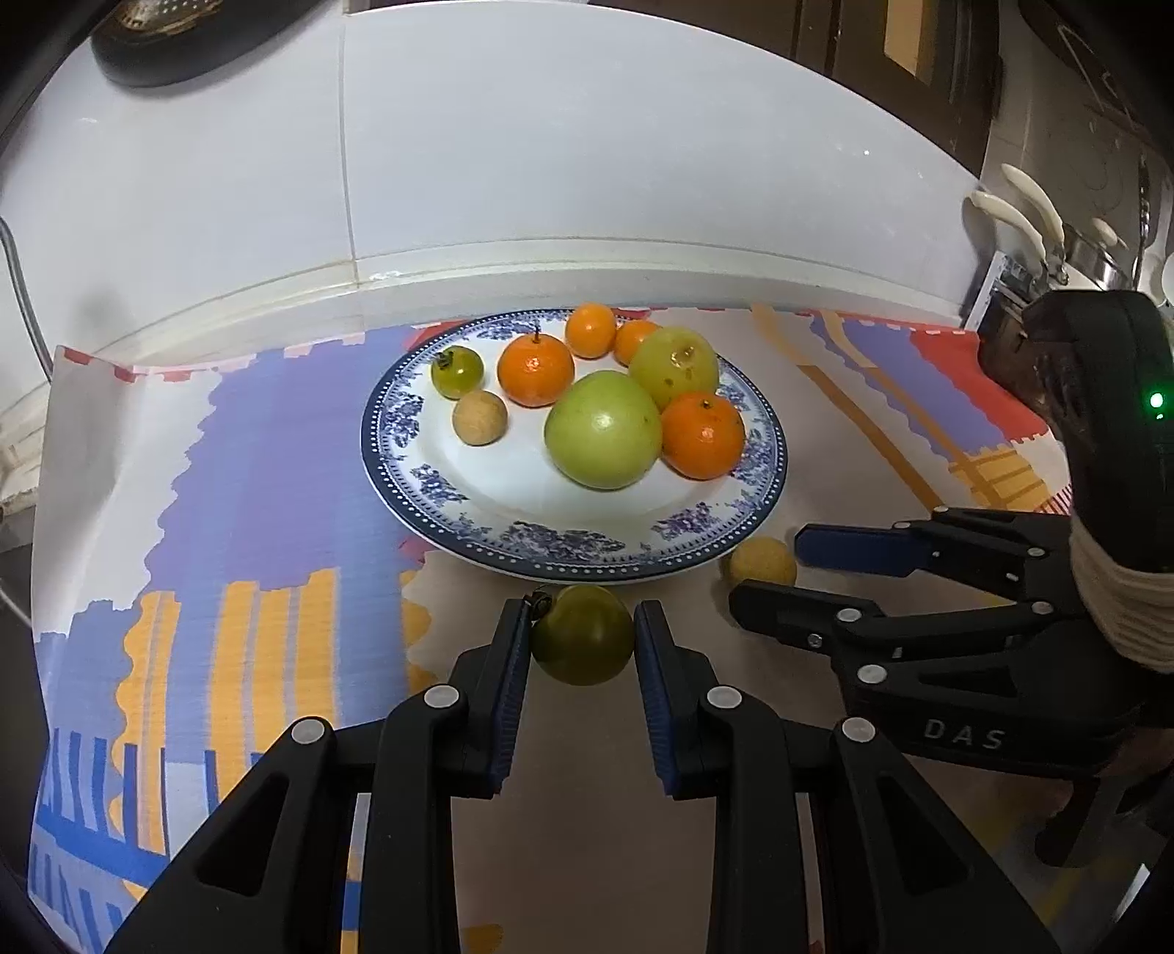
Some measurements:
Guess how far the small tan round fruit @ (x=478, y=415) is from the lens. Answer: Roughly 0.204 metres
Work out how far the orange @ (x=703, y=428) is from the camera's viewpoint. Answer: Roughly 0.192 metres
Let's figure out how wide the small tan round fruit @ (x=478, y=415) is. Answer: Roughly 0.026 metres
